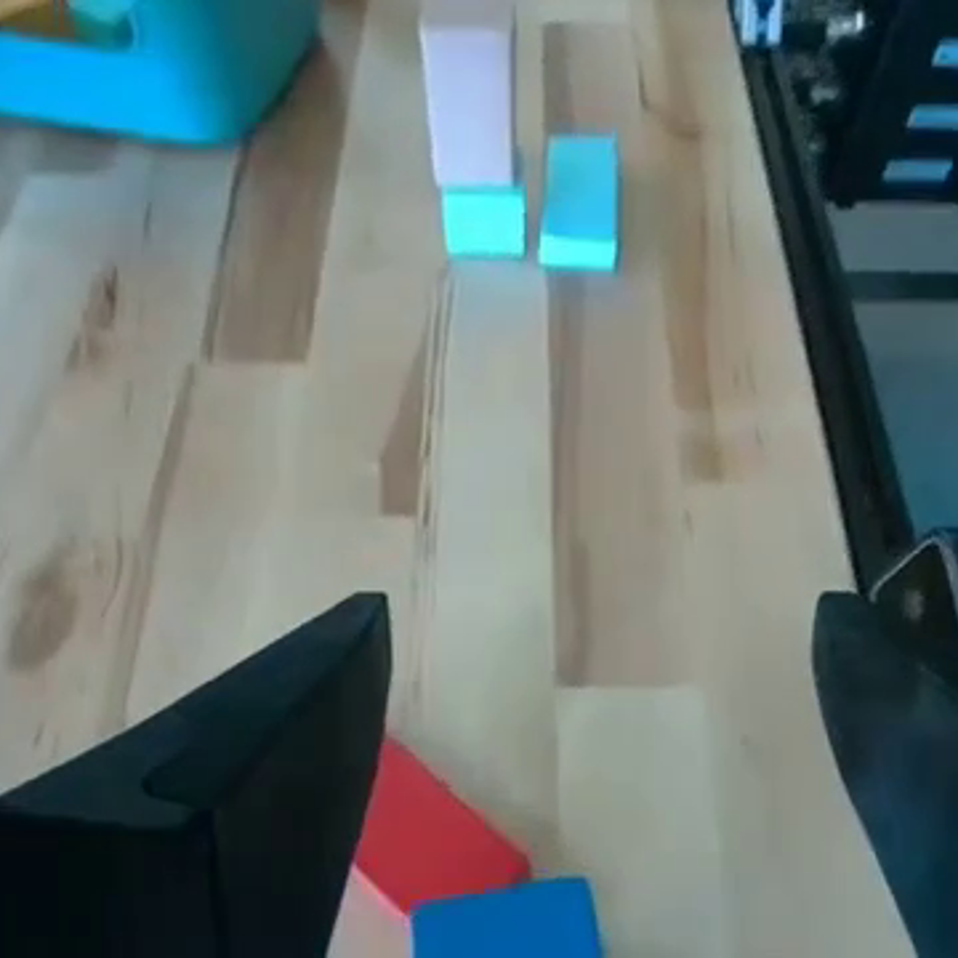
**A gripper starting at the camera moves straight at a fixed speed. Which of the red block at (435,855) or the blue block at (530,919) takes less time to reach?**
The blue block.

**Leaving out the nearer of the red block at (435,855) and the blue block at (530,919) to the camera, is the red block at (435,855) the one left?**
Yes.

